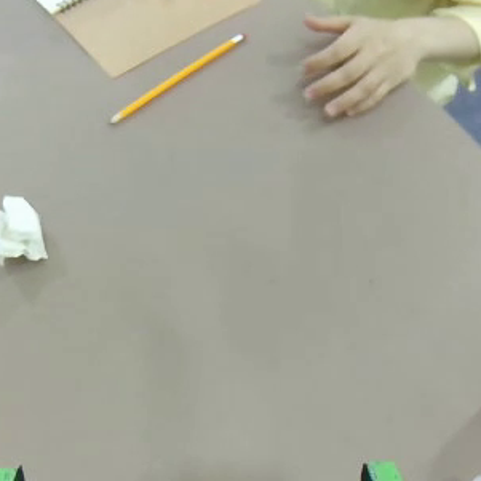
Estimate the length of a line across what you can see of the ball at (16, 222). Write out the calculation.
Real size ≈ 5.4 cm
Edge pixels: (14, 197), (20, 258)
Apparent size = √((20 − 14)² + (258 − 197)²) = 61 px
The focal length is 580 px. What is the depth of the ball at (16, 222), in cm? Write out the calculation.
Depth = focal length × real size / apparent size = 580 × 5.4 / 61 = 51.3 cm
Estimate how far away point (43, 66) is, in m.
0.59
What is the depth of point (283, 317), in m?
0.49
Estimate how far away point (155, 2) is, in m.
0.61
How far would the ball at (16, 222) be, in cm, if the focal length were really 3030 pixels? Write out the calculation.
Depth = focal length × real size / apparent size = 3030 × 5.4 / 61 = 268.2 cm
